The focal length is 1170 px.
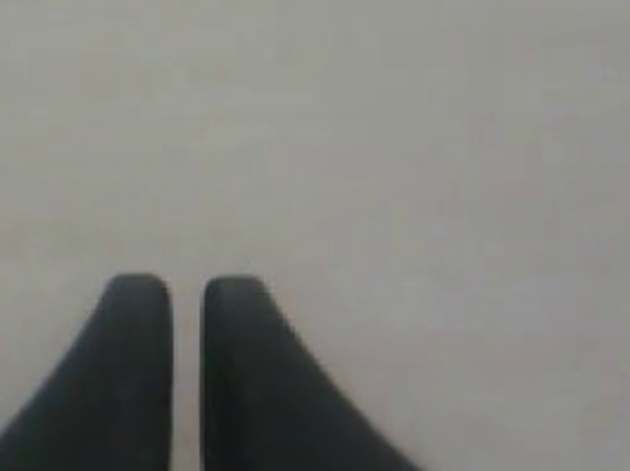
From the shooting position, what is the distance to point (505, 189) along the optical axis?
0.441 m

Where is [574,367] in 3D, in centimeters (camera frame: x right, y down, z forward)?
(7.7, 3.9, 37.2)

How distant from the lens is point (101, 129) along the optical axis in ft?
1.579

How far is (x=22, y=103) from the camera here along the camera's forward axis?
50.0cm

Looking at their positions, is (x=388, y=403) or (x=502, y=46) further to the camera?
(x=502, y=46)

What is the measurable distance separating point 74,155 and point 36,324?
9.6 cm

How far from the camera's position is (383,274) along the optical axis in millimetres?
406

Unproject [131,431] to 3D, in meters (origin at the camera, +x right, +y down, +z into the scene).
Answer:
(-0.014, 0.014, 0.088)

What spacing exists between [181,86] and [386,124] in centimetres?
9.3

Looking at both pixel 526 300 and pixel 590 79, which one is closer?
pixel 526 300

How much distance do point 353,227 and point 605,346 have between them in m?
0.096

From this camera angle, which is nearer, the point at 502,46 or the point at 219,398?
the point at 219,398

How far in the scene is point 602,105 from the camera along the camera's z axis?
1.577 feet

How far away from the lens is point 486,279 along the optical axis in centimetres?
40.3

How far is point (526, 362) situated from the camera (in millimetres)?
374

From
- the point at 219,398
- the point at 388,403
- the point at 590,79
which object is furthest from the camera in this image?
the point at 590,79

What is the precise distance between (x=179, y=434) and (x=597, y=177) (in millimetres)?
186

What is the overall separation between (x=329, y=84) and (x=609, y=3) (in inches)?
5.53

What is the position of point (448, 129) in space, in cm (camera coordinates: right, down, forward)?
(5.3, -4.2, 47.2)

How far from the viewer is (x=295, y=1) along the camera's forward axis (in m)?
0.559

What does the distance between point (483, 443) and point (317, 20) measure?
0.254 m

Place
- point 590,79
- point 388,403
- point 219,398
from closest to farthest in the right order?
1. point 219,398
2. point 388,403
3. point 590,79

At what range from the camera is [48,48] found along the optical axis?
536mm
